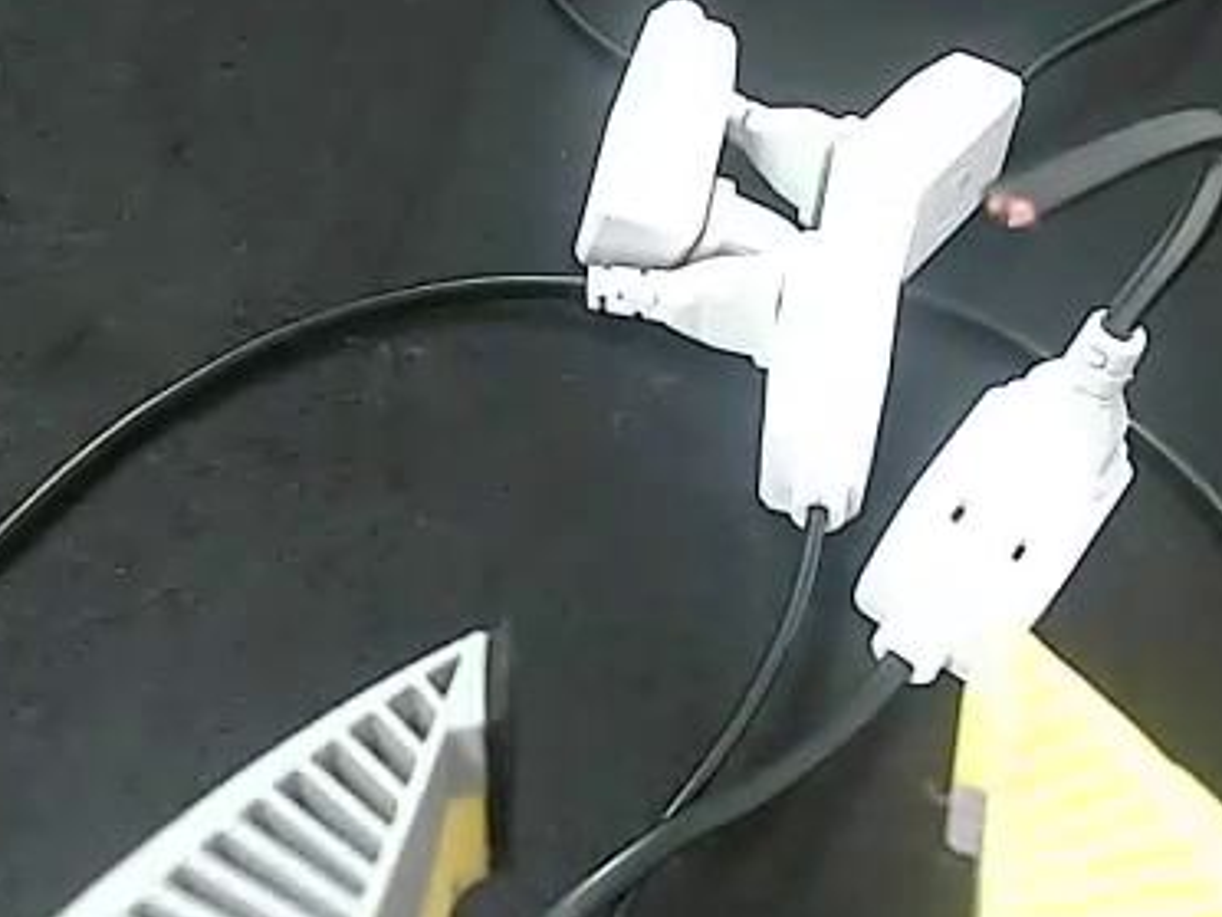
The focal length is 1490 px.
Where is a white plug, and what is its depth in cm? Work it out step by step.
Location: (996, 520)
Endpoints: (907, 658), (1120, 338)
Apparent size = √((1120 − 907)² + (658 − 338)²) = 384 px
Actual size ≈ 6.2 cm
Depth = focal length × actual size ÷ apparent size = 1490 × 6.2 ÷ 384 = 24.1 cm
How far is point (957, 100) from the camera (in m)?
0.299
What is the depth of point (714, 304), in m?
0.278
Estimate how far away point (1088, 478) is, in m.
0.255
